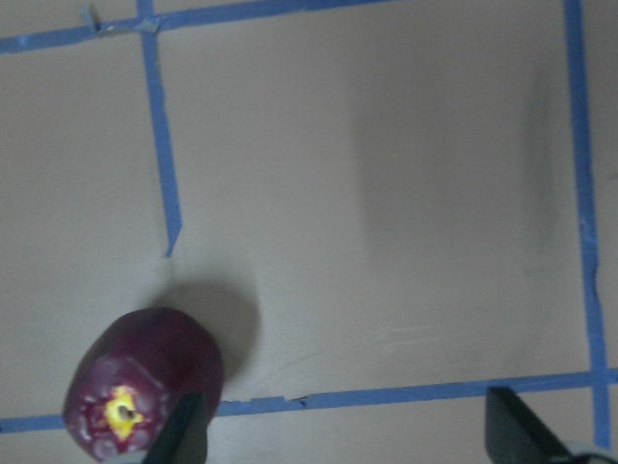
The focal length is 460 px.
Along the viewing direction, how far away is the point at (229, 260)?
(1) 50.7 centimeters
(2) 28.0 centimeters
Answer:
(2) 28.0 centimeters
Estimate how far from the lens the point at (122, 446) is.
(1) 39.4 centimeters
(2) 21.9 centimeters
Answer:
(2) 21.9 centimeters
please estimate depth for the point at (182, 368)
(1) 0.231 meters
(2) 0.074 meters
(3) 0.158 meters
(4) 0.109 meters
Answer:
(1) 0.231 meters
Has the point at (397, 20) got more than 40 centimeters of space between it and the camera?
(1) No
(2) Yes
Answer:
(1) No
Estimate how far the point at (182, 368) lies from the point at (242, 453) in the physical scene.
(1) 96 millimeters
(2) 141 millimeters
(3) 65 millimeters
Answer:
(1) 96 millimeters
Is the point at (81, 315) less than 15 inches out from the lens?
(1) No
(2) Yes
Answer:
(2) Yes
